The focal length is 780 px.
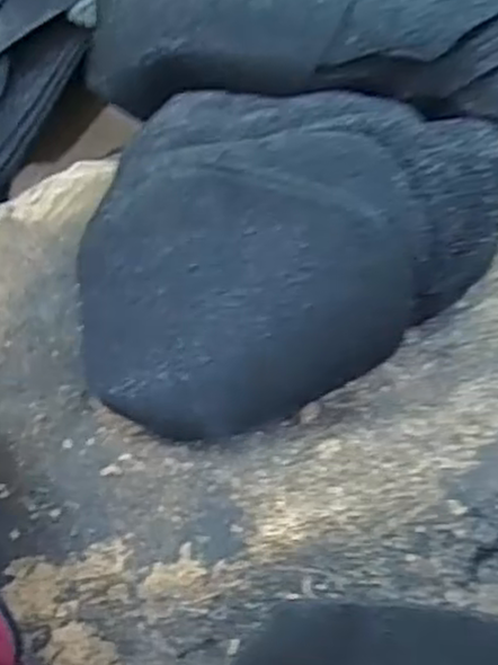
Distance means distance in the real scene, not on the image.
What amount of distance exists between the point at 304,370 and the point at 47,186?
124 mm

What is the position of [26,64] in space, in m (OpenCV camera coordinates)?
(-0.080, -0.094, 0.287)

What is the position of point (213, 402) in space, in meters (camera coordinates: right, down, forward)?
(-0.012, 0.024, 0.265)

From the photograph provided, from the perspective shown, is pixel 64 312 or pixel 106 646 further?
pixel 64 312

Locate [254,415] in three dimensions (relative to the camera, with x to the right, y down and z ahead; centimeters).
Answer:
(0.2, 2.8, 26.8)

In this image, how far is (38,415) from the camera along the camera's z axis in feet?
0.915

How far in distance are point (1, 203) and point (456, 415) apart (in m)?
0.184

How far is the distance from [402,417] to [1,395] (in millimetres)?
144

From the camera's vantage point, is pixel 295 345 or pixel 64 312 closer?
pixel 295 345

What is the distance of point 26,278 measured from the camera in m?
0.293

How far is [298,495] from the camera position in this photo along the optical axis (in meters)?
0.273

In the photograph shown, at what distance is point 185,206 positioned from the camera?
0.259 meters

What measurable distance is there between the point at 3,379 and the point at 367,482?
0.136m

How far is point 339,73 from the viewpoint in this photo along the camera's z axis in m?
0.272

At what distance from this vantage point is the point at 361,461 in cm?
27.6

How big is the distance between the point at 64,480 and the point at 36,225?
98mm

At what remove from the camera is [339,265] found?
25.2cm

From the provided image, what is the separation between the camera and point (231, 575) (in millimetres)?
265

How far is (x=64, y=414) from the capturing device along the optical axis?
28.0cm

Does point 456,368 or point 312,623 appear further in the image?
point 456,368

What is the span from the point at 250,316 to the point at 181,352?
2.6 centimetres
